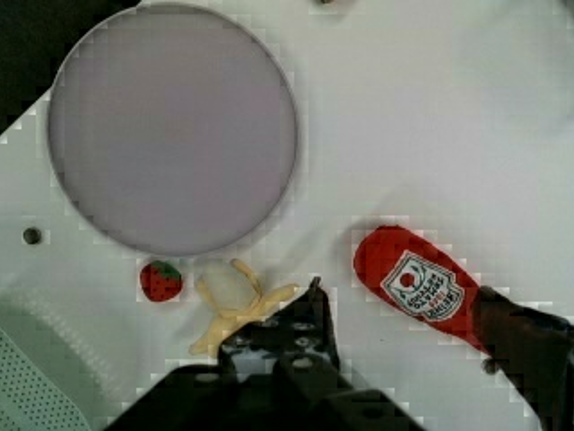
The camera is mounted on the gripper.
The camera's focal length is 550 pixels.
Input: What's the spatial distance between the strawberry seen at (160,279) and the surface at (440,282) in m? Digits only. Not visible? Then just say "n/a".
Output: 0.273
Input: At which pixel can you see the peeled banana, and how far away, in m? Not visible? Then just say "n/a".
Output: (237,300), 0.551m
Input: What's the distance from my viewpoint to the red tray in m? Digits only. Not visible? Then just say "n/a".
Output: n/a
